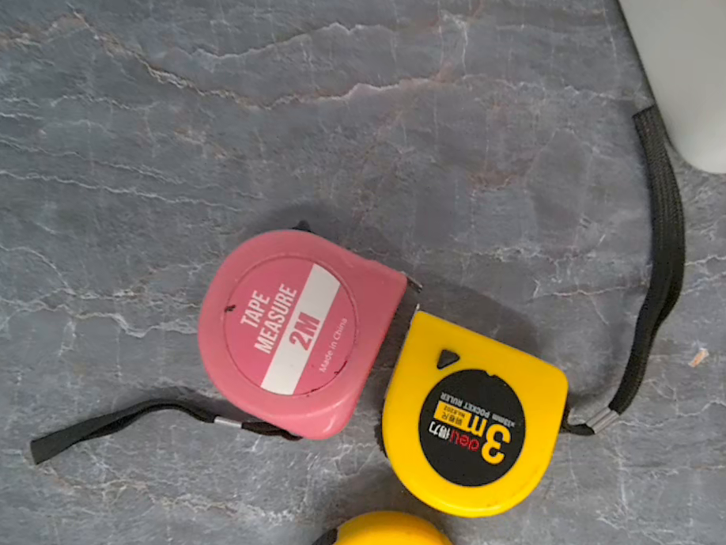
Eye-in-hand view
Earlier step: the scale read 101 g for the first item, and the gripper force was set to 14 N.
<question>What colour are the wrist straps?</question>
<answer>Black</answer>
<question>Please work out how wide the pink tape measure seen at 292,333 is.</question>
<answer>Best guess: 0.056 m.</answer>
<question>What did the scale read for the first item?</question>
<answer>101 g</answer>
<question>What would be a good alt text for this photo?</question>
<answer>Tape measures with black wrist straps lie on a grey, marble-patterned surface.</answer>
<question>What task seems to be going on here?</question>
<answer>Possibly picking up or sorting items</answer>
